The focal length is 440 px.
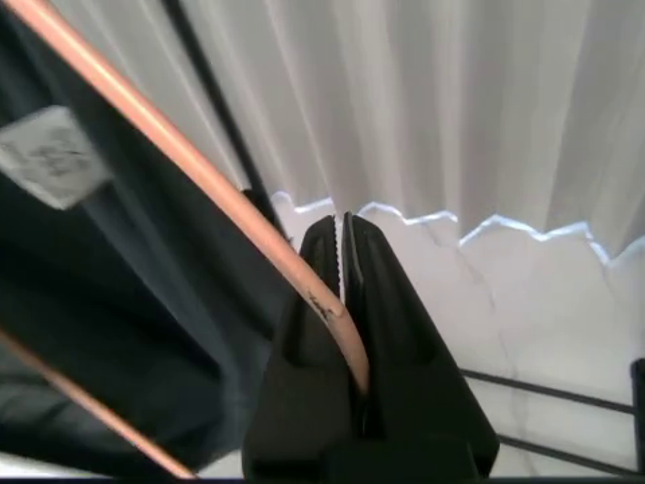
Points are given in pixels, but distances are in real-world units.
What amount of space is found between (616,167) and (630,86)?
0.745 feet

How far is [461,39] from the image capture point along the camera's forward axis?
0.955 m

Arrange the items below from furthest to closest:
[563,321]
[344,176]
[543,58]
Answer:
[344,176] > [563,321] > [543,58]

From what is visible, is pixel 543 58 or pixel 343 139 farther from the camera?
pixel 343 139

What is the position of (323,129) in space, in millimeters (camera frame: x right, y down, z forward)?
(0, -332, 1291)

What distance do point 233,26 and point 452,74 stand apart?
56.5cm

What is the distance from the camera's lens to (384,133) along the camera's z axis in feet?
4.160

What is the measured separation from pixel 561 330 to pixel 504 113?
586 millimetres

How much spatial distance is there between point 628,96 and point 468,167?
1.287 feet

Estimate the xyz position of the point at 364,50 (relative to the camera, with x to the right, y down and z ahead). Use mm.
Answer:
(101, -466, 1060)

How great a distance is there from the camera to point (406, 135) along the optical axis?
4.041 ft

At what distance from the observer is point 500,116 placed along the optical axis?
1089 millimetres

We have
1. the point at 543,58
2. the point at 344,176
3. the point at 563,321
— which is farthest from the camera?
the point at 344,176

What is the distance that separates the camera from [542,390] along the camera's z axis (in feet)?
3.567

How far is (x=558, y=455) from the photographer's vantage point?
3.289 feet

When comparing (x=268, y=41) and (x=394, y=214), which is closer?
(x=268, y=41)

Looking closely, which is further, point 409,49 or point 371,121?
point 371,121

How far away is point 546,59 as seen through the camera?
940mm

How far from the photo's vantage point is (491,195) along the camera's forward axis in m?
1.312

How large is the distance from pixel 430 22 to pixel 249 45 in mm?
470

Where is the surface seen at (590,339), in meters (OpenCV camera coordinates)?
(0.690, 0.252, 1.140)

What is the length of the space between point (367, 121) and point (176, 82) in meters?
0.592

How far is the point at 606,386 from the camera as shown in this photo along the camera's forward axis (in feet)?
3.490
